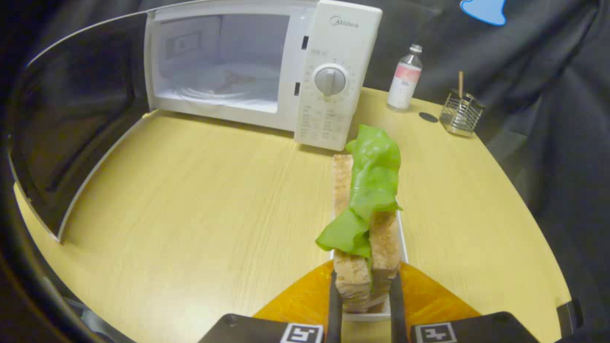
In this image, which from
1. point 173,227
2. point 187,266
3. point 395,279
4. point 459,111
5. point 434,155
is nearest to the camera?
point 395,279

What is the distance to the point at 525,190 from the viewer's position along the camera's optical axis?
64.8cm

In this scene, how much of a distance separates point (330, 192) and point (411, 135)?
11.19 inches

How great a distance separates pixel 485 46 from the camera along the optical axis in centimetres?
46.4

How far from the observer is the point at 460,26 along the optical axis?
0.453m

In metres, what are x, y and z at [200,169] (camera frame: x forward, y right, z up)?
(0.336, -0.160, 0.003)

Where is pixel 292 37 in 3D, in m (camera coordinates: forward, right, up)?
(0.292, -0.030, 0.215)

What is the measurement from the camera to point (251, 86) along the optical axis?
17.92 inches

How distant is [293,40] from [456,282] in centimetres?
42.4

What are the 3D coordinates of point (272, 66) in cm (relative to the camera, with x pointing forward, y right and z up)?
(47.4, -8.3, 25.7)

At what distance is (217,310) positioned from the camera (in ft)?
0.602

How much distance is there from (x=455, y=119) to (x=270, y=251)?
0.543 meters

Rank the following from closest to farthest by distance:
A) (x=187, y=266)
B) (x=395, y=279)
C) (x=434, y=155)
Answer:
1. (x=395, y=279)
2. (x=187, y=266)
3. (x=434, y=155)

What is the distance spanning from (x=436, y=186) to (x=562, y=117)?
2.384 feet

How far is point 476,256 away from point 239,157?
15.19 inches

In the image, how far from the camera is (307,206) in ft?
0.991

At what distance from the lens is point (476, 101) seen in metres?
0.482

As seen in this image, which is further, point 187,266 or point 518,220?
point 518,220

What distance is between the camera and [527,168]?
0.646 metres

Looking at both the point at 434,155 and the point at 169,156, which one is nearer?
the point at 169,156

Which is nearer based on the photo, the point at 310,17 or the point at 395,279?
the point at 395,279

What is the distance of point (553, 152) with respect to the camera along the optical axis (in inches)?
19.61

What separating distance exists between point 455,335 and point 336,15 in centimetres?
33.9
